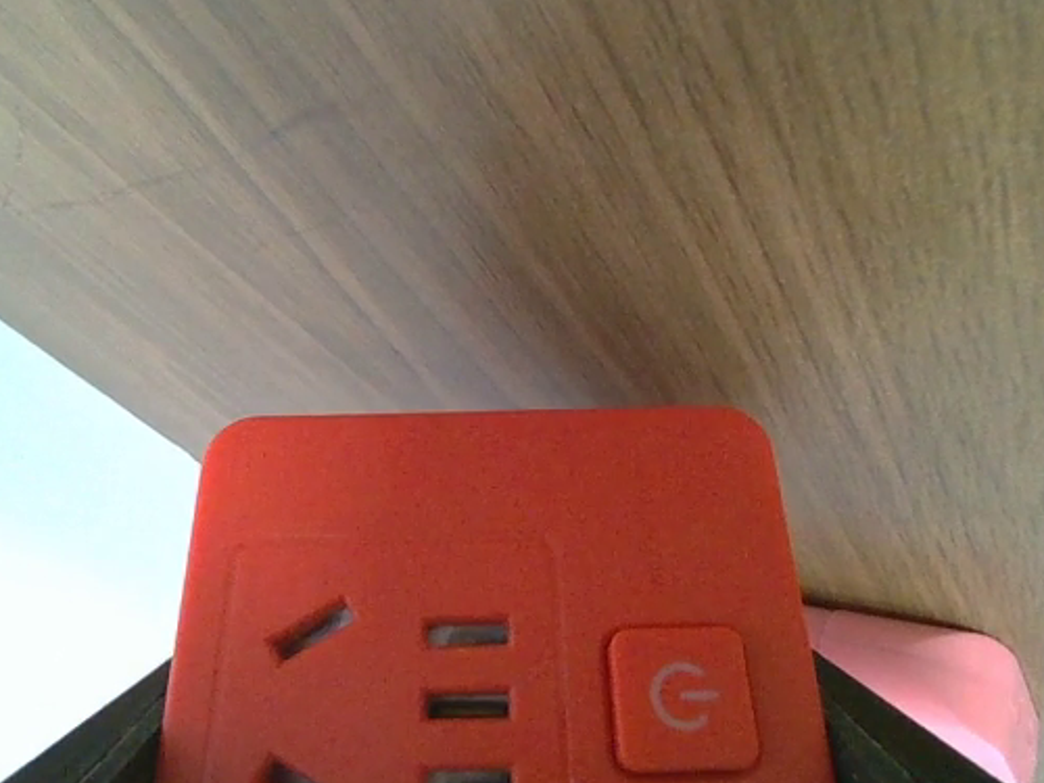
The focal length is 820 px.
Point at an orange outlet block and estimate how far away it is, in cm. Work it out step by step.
Location: (485, 665)
Endpoints: (176, 651), (811, 651)
Size in pixels = 811 - 176 = 635 px
Physical size: about 5.6 cm
Distance from the camera = focal length * physical size / size in pixels = 820 * 5.6 / 635 = 7.2 cm
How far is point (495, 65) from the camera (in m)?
0.072
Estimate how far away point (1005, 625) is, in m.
0.120
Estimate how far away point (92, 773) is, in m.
0.065
